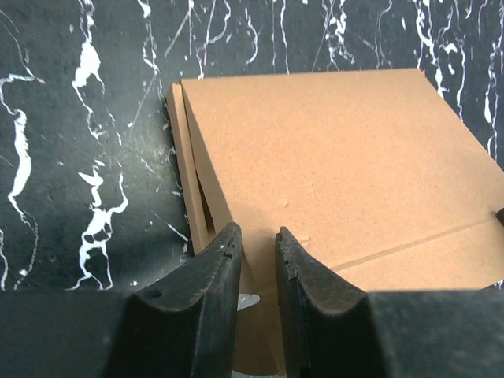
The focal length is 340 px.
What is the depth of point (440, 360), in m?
0.030
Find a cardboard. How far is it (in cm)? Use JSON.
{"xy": [336, 155], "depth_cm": 19.0}
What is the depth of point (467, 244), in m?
0.178
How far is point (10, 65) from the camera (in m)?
0.191
